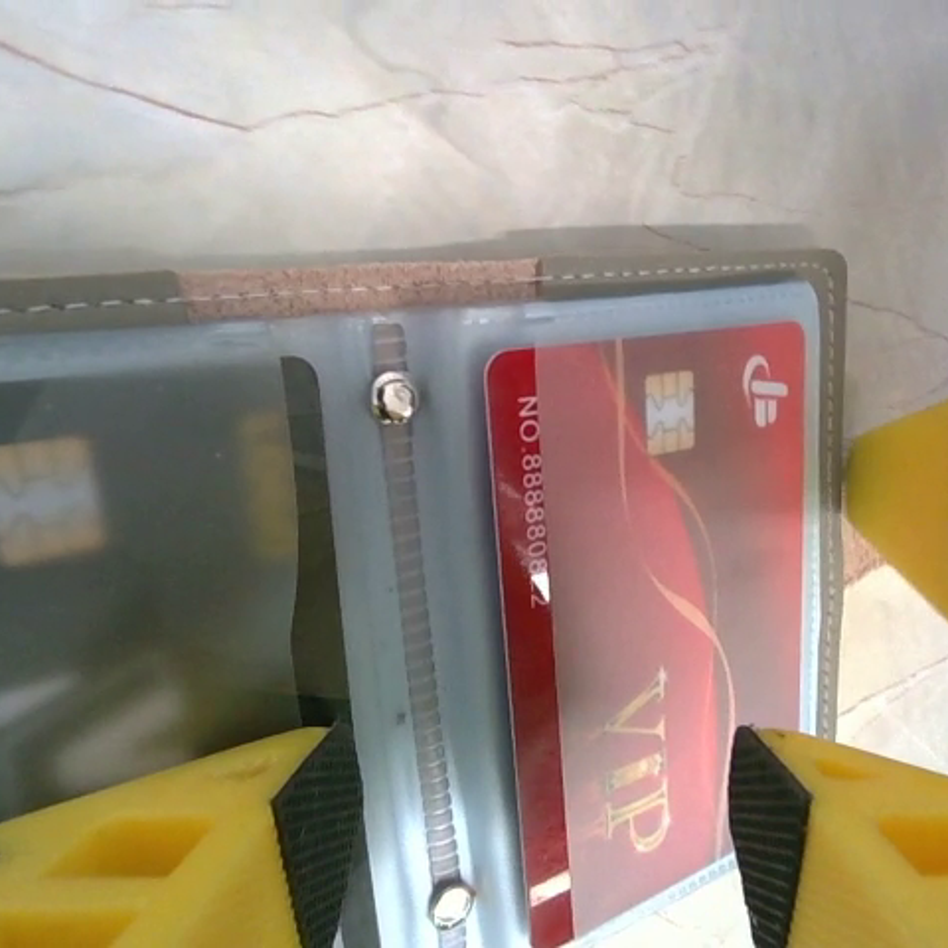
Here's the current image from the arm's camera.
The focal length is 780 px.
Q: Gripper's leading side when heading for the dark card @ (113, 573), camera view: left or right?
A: Left
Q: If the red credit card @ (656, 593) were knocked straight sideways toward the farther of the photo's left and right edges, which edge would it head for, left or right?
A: Left
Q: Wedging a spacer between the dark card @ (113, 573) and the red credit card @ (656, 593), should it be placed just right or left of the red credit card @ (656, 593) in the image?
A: Left
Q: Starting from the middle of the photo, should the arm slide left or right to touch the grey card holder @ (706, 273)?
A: Right
